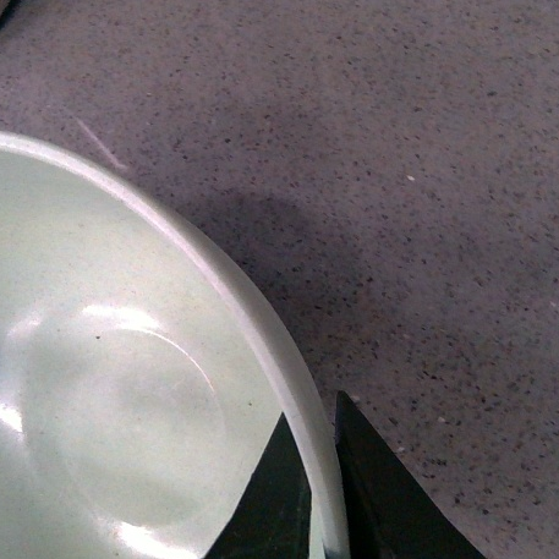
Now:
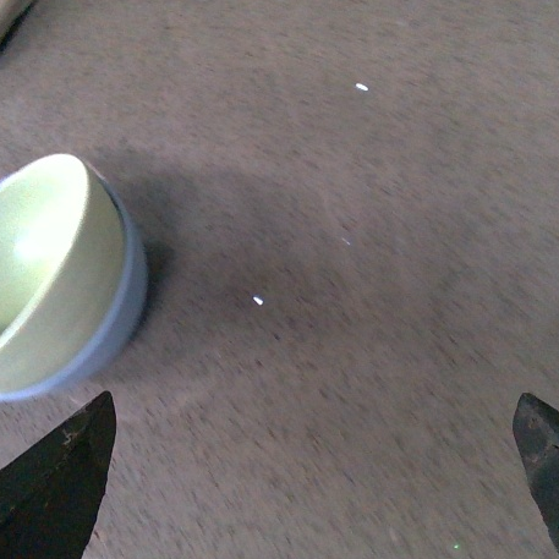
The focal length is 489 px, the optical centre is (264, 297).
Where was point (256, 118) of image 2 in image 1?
[353, 126]
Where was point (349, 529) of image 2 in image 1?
out of view
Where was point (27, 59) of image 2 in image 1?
[45, 26]
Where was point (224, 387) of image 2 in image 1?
hidden
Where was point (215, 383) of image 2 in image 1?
hidden
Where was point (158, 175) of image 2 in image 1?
[224, 195]
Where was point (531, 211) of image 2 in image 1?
out of view
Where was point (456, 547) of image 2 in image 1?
out of view
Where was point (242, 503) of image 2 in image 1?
out of view
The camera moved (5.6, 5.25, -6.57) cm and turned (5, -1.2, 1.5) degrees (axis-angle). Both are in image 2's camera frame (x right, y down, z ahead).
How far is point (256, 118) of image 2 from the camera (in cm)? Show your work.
Same point in image 1: (353, 126)
Lens distortion: small
Corrected for the turn = (353, 126) rotated by (-5, 1.2, -1.5) degrees = (357, 170)
Shift in x = 357 − 256 = 101 px
Pixels from centre = 357 − 264 = 93 px
Depth = (focal length × move right − pixels from centre × move ahead) ÷ shift = (489 × 5.6 − 93 × (-6.57)) ÷ 101 = (2738.4 − (-611.01)) ÷ 101 = 3349.41 ÷ 101 = 33.2 cm
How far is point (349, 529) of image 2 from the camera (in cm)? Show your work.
Same point in image 1: out of view, so can't triangulate
Depth ≈ 23.2 cm
